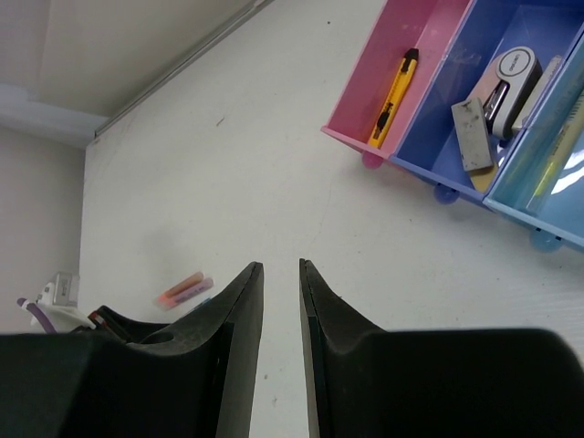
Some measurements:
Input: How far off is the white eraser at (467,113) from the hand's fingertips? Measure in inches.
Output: I estimate 8.4 inches.
